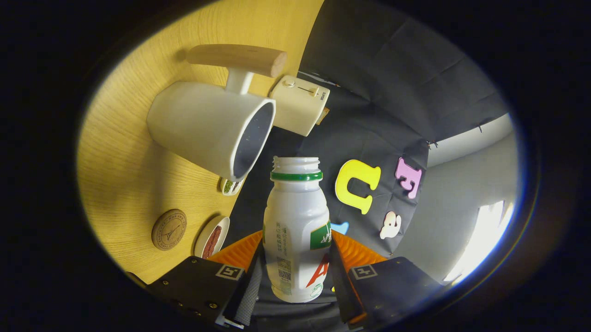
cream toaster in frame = Yes.
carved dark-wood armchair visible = No.
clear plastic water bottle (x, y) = Not in the image.
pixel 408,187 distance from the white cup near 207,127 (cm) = 113.1
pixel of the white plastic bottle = 296,230
